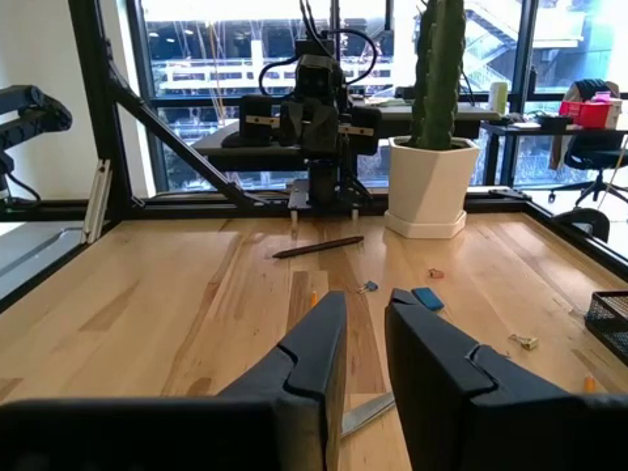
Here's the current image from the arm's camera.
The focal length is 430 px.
is the point at (254, 334) more distant from the lens than the point at (623, 211)
A) No
B) Yes

A

From this vantage point, how far off is the point at (500, 47)?
A) 218 cm
B) 322 cm

B

what is distance of the point at (573, 158) to the camera
A) 323 cm
B) 210 cm

A

